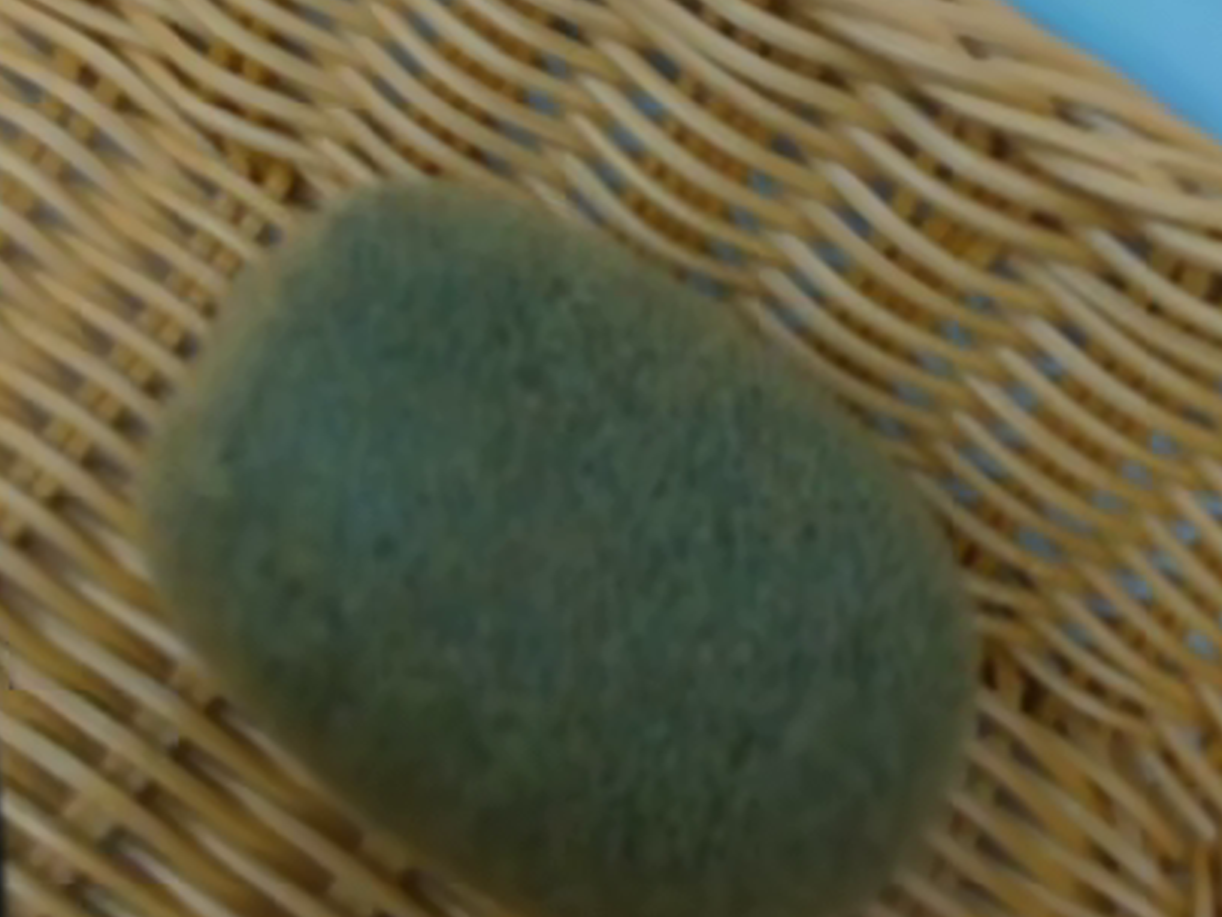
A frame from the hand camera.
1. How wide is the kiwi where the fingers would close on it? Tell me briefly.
Around 2.9 in, I'd say.
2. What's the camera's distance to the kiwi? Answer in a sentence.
Its depth is about 5.9 in.
